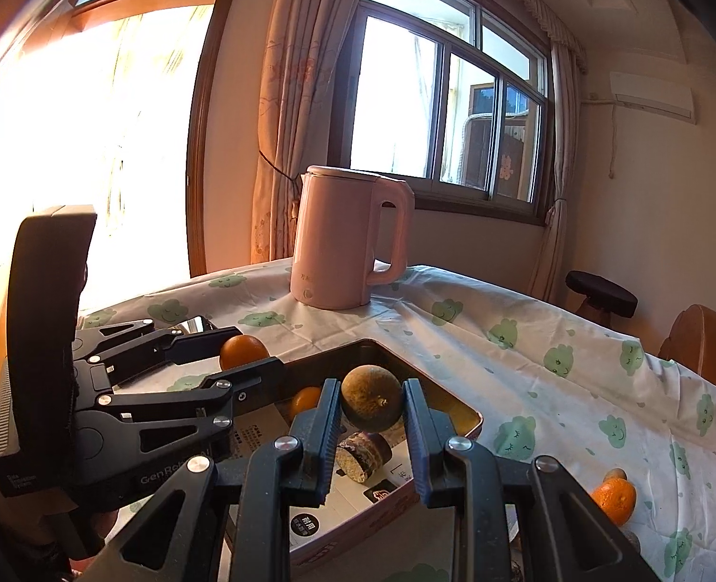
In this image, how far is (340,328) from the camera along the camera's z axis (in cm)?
40.4

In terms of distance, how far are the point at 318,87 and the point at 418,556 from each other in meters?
1.176

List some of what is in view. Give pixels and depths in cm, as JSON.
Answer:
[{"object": "brownish round fruit", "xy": [371, 404], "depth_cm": 10.1}]

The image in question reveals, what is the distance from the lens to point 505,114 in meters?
1.497

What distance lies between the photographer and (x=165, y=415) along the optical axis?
0.327 feet

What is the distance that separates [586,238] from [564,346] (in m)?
2.306

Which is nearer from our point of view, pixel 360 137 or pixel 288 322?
pixel 288 322

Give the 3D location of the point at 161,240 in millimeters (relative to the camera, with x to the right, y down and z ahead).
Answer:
(-752, -206, 926)

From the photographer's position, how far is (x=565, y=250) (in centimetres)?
204.8

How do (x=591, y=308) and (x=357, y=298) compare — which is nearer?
(x=357, y=298)

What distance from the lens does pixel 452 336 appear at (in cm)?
39.0

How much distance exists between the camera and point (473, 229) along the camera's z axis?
1.614 metres

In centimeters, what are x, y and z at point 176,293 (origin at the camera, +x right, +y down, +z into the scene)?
(-28.5, 0.0, 39.7)

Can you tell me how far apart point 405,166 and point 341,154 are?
419mm

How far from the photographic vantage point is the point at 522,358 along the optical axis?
1.109 ft

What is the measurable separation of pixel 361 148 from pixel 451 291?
103.5 cm

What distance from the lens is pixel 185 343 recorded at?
159 mm

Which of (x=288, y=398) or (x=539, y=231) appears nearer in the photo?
(x=288, y=398)
